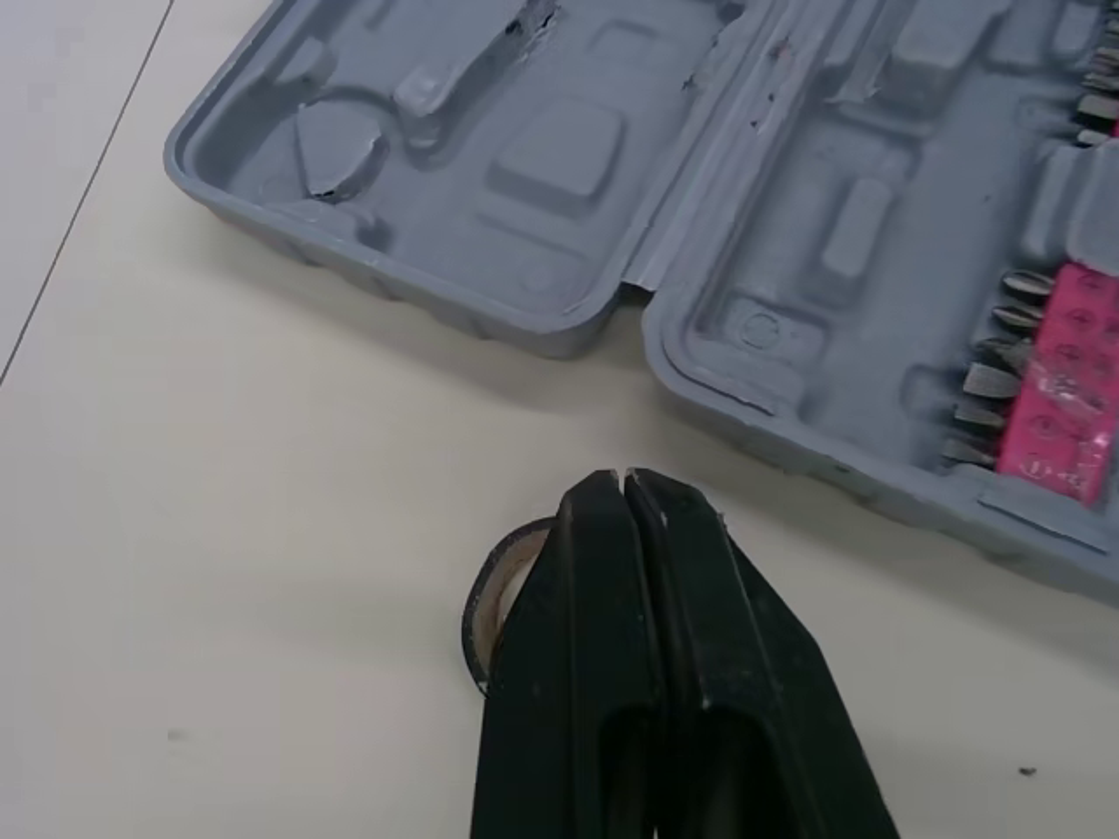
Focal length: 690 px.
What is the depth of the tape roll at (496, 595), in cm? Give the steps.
Real size ~ 2.9 cm
Edge pixels: (468, 667), (525, 524)
Size in the image = sqrt((525 - 468)**2 + (667 - 524)**2) = 154 px
Depth = focal length * real size / size in the image = 690 * 2.9 / 154 = 13.0 cm
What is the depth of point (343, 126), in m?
0.168
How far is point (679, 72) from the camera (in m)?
0.173
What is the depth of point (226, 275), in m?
0.173
